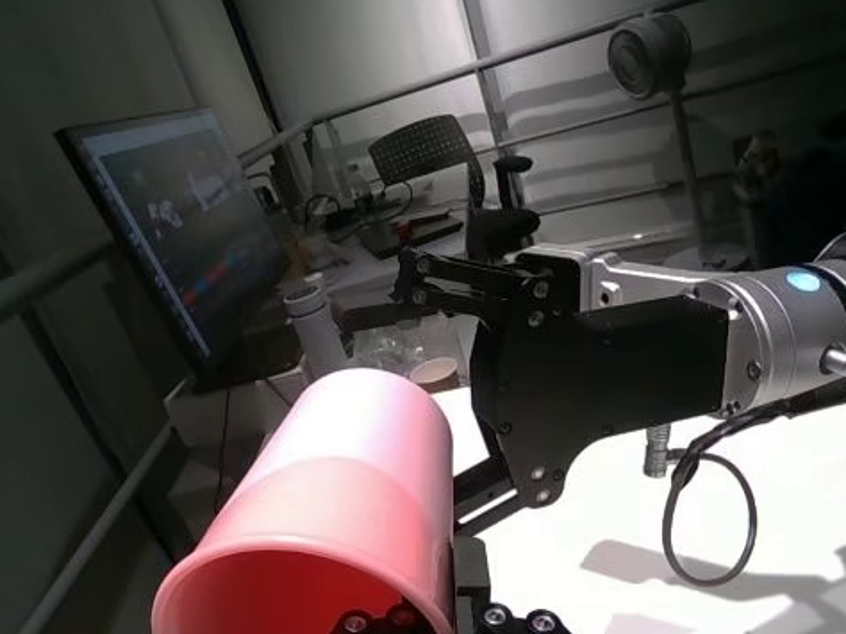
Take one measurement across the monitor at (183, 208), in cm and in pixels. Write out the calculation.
Real size ≈ 35.8 cm
Edges: (132, 120), (248, 320)
Apparent size = sqrt((248 - 132)^2 + (320 - 120)^2) = 231 px
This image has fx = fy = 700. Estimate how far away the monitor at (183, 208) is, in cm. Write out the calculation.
Distance = focal length * real size / apparent size = 700 * 35.8 / 231 = 108.5 cm
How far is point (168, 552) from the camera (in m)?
1.498
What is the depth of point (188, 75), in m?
2.460
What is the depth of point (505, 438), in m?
0.261
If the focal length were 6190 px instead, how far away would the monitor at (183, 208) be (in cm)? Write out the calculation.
Distance = focal length * real size / apparent size = 6190 * 35.8 / 231 = 959.3 cm
